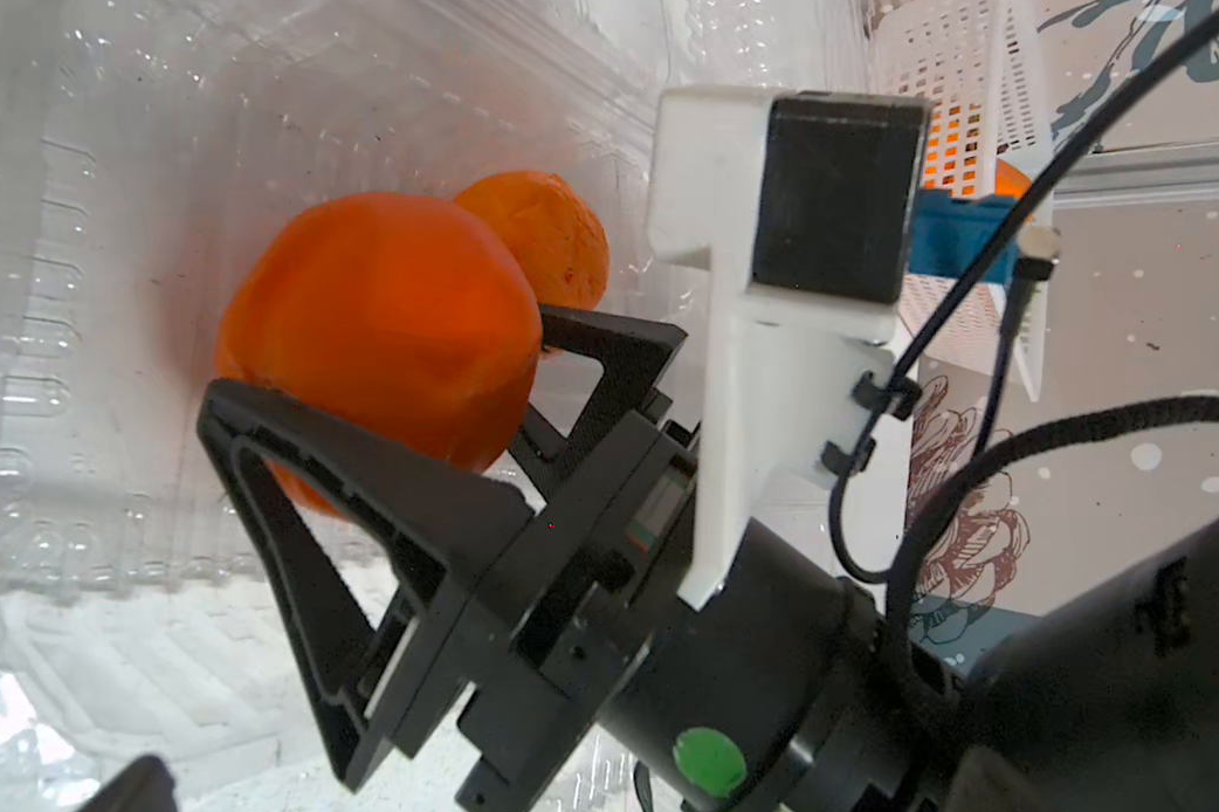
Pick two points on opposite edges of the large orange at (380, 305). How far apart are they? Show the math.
Physical span ≈ 6.5 cm
Edges: (260, 259), (536, 366)
Span in pixels = √((536 − 260)² + (366 − 259)²) = 296 px
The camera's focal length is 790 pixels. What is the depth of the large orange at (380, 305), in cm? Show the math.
Depth = focal length × physical span ÷ span in pixels = 790 × 6.5 ÷ 296 = 17.3 cm
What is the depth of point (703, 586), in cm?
14.9
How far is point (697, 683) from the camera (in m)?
0.158
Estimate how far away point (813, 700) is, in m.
0.155
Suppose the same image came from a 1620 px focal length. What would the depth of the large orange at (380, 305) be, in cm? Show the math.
Depth = focal length × physical span ÷ span in pixels = 1620 × 6.5 ÷ 296 = 35.6 cm
